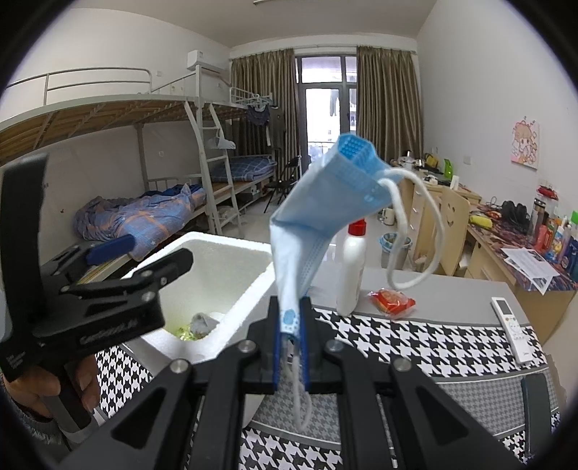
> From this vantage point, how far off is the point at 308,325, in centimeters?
Looks like 9.1 cm.
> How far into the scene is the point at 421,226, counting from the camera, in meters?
It's about 1.577 m away.
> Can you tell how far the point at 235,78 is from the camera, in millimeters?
3191 mm from the camera.
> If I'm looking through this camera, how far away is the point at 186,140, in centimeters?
Looks like 270.9 cm.
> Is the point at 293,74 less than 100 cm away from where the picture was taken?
No
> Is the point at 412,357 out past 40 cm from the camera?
No
